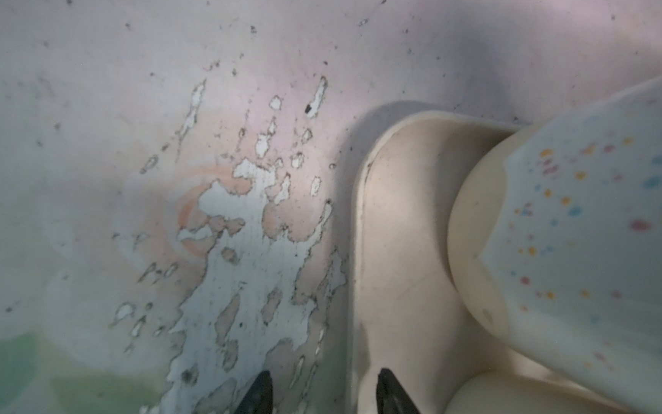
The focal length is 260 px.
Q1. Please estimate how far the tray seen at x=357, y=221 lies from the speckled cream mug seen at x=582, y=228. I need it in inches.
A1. 2.4

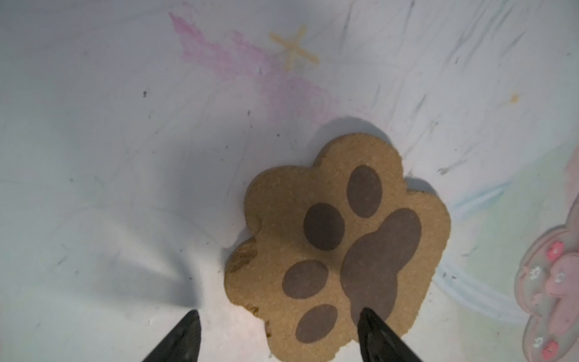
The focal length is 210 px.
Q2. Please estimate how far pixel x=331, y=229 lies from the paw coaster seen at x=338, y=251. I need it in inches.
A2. 0.5

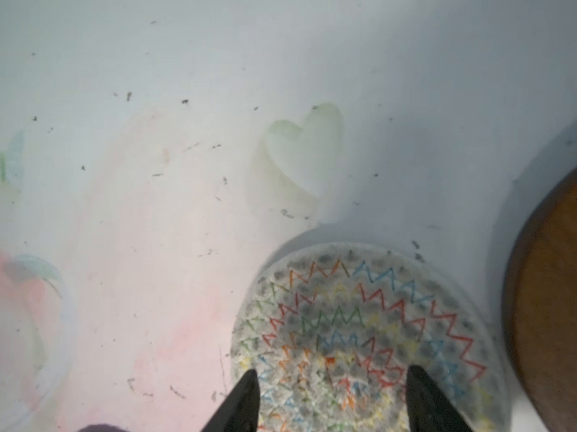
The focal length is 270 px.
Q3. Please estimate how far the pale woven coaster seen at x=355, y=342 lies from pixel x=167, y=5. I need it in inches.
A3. 6.4

